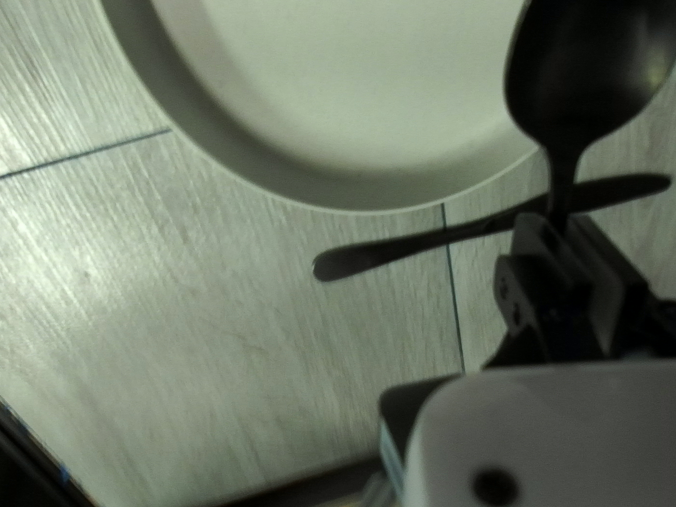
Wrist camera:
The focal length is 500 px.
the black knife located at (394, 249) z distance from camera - 32.4 centimetres
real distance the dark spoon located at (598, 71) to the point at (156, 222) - 23.5 centimetres
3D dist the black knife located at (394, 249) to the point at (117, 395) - 21.6 centimetres
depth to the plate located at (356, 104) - 26.6 centimetres
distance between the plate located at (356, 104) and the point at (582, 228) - 15.5 centimetres
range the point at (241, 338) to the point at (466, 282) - 16.0 centimetres
